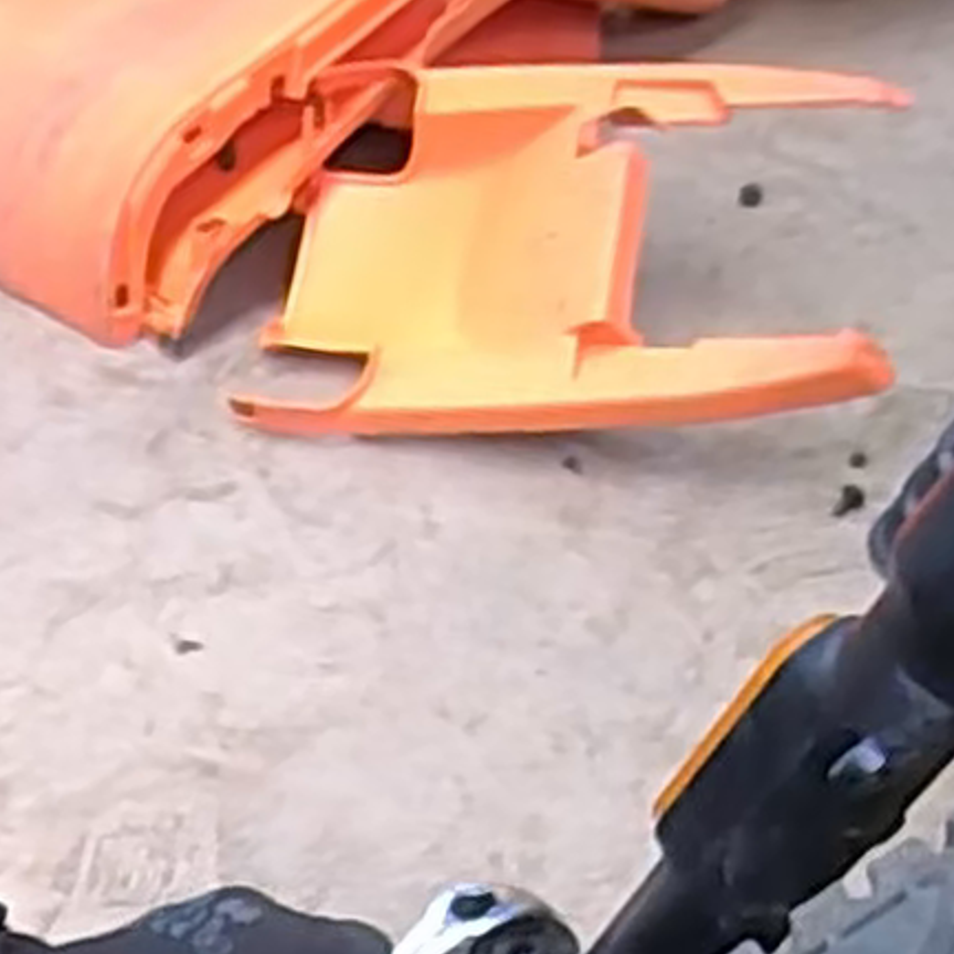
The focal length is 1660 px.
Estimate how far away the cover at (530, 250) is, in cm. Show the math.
Endpoints: (235, 399), (877, 395)
Physical span ≈ 37.1 cm
Span in pixels = sqrt((877 - 235)^2 + (399 - 395)^2) = 642 px
Depth = focal length * physical span / span in pixels = 1660 * 37.1 / 642 = 95.9 cm
